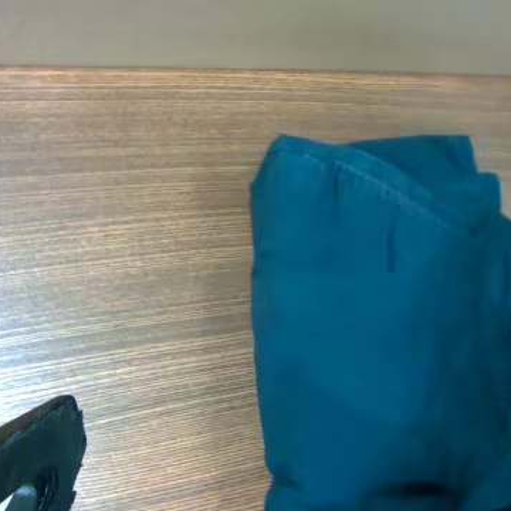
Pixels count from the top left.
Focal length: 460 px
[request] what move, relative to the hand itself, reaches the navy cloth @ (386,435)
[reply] 52 mm right / 175 mm down / 157 mm forward
